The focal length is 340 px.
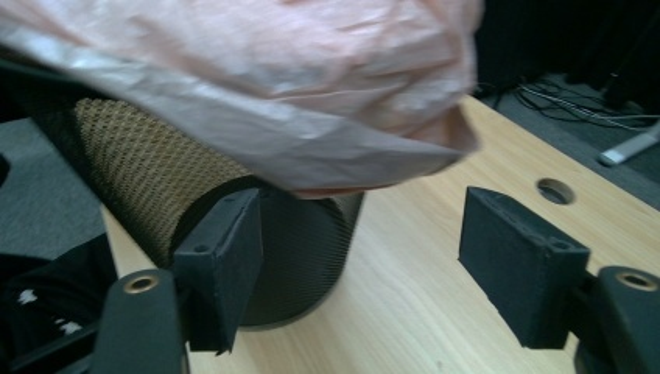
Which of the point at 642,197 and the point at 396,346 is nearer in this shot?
the point at 396,346

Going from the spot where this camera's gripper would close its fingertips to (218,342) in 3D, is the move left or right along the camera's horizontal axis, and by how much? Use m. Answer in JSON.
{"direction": "left", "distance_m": 0.031}

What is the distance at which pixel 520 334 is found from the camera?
0.07m

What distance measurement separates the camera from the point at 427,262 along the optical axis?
37.4cm

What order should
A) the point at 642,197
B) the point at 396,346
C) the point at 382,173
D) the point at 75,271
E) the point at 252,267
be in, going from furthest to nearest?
1. the point at 642,197
2. the point at 75,271
3. the point at 396,346
4. the point at 382,173
5. the point at 252,267

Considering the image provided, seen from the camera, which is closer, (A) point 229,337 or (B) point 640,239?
(A) point 229,337

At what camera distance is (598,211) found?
43.8 centimetres

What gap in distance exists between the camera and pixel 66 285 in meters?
0.39

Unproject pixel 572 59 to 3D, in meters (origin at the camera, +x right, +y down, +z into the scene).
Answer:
(1.384, -0.723, 1.915)

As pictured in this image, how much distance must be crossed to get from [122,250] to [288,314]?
0.20m

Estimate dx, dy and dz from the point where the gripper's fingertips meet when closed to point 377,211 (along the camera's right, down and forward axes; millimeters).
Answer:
(51, 24, 308)

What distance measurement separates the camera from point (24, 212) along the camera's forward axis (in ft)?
3.72

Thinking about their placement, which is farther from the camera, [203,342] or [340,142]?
[340,142]

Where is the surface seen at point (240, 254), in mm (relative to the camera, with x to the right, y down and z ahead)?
(-20, 15, 76)

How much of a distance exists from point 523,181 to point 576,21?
1.79 meters

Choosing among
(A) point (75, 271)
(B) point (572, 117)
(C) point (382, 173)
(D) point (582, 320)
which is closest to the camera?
(D) point (582, 320)

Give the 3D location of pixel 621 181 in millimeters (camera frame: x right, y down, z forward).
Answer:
(1252, -22, 1437)

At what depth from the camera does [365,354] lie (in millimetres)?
306

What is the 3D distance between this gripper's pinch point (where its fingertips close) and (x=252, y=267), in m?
0.04

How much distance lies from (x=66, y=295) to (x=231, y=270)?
43.1 cm

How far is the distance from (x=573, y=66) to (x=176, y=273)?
2.44m

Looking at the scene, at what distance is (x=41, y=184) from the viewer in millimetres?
1219

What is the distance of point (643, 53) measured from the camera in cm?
161.2

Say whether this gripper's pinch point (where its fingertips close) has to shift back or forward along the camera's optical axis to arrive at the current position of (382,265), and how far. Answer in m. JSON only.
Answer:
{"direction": "forward", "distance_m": 0.257}

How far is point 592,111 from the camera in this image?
5.808ft

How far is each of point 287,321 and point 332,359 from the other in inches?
2.12

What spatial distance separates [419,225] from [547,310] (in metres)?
0.34
